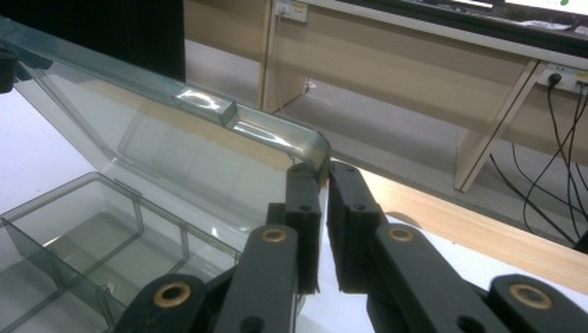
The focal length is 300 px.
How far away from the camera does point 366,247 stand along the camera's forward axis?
7.7cm

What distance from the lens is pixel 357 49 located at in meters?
1.47

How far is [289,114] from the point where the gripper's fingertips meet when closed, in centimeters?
189.3

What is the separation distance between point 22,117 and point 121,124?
284 millimetres

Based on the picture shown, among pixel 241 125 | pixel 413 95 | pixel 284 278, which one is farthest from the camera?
pixel 413 95

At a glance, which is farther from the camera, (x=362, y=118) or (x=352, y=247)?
(x=362, y=118)

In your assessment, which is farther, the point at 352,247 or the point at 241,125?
the point at 241,125

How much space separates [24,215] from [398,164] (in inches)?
65.82

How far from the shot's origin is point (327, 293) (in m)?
0.23

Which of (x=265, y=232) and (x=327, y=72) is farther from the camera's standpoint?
(x=327, y=72)

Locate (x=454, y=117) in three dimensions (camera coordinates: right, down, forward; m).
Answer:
(0.773, -0.237, 1.444)

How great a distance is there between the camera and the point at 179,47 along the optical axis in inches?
51.50

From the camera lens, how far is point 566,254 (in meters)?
0.34

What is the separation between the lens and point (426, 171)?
168.0 cm

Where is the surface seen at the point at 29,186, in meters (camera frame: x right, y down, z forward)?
(-0.241, 0.018, 0.274)

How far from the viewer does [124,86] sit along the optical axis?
12.4cm

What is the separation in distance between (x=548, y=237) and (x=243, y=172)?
172.4 cm

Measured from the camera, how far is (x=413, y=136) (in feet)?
6.59

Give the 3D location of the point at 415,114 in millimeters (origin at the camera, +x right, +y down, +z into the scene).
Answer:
(938, -401, 2316)

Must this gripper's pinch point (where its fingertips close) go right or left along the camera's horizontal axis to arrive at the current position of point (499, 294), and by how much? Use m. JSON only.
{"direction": "right", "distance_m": 0.028}

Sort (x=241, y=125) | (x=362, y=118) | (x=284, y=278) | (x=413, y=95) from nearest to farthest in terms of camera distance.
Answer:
(x=284, y=278) < (x=241, y=125) < (x=413, y=95) < (x=362, y=118)

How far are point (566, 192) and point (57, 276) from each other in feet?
7.34

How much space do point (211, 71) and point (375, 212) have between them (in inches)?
97.41

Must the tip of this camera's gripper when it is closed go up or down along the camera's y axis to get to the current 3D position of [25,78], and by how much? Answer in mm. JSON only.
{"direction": "up", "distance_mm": 59}

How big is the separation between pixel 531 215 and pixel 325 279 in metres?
1.68

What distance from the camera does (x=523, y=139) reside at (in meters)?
1.33

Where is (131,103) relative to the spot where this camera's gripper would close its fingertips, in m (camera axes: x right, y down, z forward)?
(-0.091, -0.038, 0.039)
